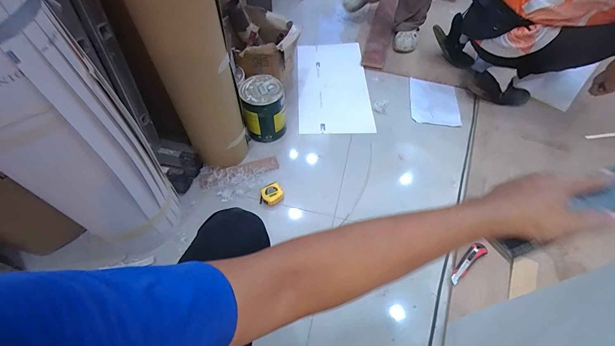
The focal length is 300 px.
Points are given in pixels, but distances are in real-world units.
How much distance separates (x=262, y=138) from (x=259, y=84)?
197 mm

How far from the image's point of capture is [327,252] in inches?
12.14

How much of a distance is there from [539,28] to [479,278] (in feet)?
2.797

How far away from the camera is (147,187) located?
29.44 inches

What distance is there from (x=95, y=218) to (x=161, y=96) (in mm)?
593

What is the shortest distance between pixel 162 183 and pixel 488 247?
987 millimetres

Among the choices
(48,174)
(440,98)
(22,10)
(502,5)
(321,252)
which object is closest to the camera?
(321,252)

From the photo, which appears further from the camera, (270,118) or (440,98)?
(440,98)

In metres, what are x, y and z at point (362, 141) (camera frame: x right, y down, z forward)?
(0.218, -0.125, 1.172)

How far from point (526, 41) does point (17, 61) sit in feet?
4.442

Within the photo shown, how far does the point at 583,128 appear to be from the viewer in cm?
118.8

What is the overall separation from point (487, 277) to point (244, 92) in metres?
0.979

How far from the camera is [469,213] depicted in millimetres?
333

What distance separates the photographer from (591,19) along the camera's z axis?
998mm

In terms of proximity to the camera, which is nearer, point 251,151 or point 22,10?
point 22,10

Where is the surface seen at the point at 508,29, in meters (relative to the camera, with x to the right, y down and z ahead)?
(0.712, -0.506, 1.051)

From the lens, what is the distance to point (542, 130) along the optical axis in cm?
118.4

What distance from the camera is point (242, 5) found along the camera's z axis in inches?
42.56

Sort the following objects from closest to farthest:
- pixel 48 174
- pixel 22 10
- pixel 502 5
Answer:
pixel 22 10
pixel 48 174
pixel 502 5

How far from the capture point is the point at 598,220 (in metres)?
0.327

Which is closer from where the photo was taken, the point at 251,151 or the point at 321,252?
the point at 321,252

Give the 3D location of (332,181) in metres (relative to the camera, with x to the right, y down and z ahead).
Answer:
(0.092, 0.029, 1.077)

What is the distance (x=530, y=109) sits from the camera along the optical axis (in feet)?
4.061
